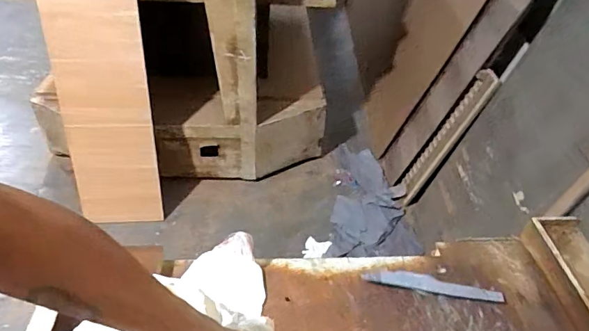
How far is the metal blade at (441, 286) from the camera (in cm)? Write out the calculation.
Opposite edges: (364, 273), (505, 298)
Physical size ≈ 21.7 cm
Size in pixels = √((505 - 364)² + (298 - 273)²) = 143 px
Focal length ≈ 450 px
Distance from the camera = focal length × physical size / size in pixels = 450 × 21.7 / 143 = 68.3 cm
